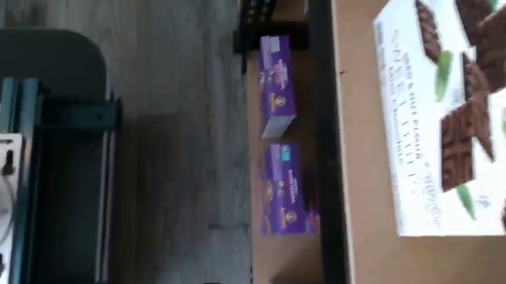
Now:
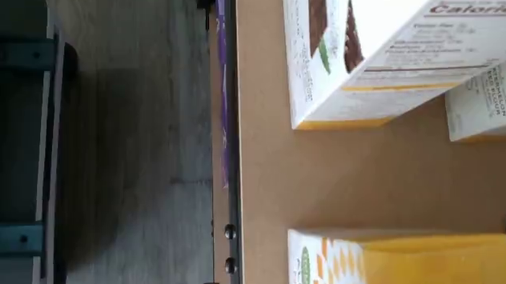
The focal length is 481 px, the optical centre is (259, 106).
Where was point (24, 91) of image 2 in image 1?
[84, 149]
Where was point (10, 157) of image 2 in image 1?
[70, 214]
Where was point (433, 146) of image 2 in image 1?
out of view
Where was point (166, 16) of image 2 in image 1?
[204, 62]
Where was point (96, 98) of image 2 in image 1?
[137, 142]
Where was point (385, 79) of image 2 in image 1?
out of view
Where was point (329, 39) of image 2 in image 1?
[477, 192]
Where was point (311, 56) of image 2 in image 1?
[443, 190]
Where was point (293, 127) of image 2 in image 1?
[400, 234]
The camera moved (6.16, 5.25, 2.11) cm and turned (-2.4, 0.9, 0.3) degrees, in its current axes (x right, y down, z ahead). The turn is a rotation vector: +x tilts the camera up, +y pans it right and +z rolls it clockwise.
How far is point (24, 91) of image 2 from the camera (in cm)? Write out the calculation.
In image 1: (84, 149)
Lens distortion: small
Corrected for the turn = (84, 149) rotated by (2.4, -0.9, -0.3) degrees = (76, 130)
Shift in x = 76 - 24 = 52 px
Pixels from centre = 76 - 259 = -183 px
Depth = (focal length * move right - pixels from centre * move ahead) / shift = (481 * 6.16 - (-183) * 2.11) / 52 = (2962.96 - (-386.13)) / 52 = 3349.09 / 52 = 64.4 cm
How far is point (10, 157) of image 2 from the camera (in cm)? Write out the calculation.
In image 1: (70, 214)
Lens distortion: small
Corrected for the turn = (70, 214) rotated by (2.4, -0.9, -0.3) degrees = (63, 195)
Shift in x = 63 - 10 = 53 px
Pixels from centre = 63 - 259 = -196 px
Depth = (focal length * move right - pixels from centre * move ahead) / shift = (481 * 6.16 - (-196) * 2.11) / 53 = (2962.96 - (-413.56)) / 53 = 3376.52 / 53 = 63.7 cm
